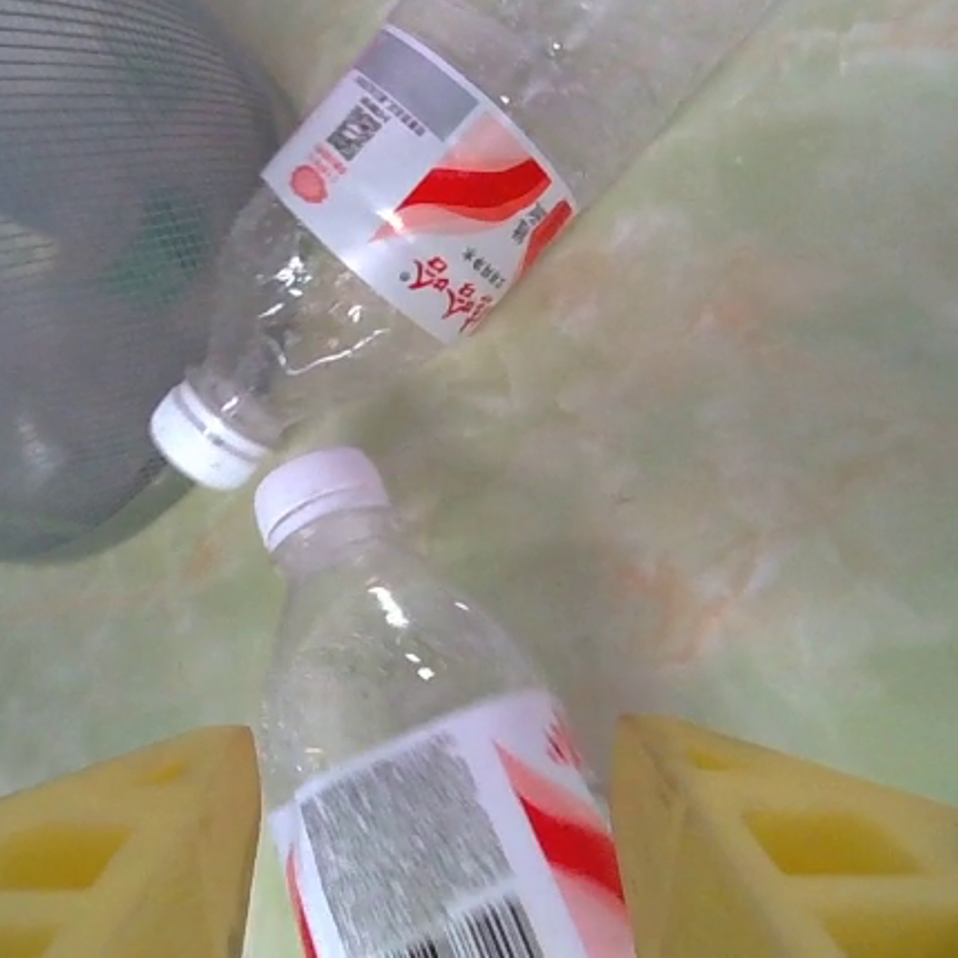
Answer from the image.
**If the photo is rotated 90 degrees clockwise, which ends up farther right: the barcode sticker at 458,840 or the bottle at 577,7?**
the bottle

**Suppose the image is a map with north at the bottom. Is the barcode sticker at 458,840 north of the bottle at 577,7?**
yes

